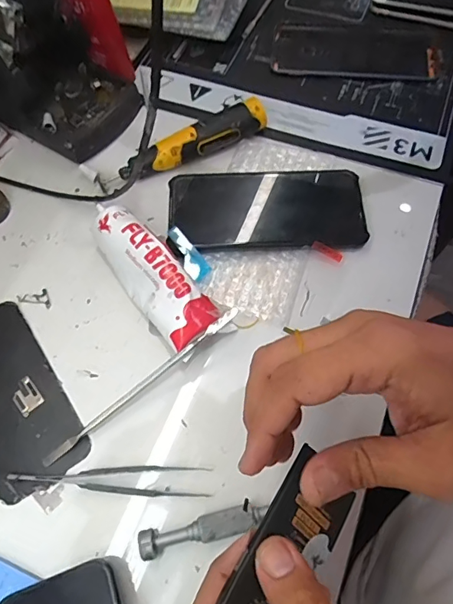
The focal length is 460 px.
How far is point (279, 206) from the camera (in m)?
0.381
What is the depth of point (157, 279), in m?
0.340
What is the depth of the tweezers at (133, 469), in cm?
30.8
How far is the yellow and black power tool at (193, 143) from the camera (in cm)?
41.9
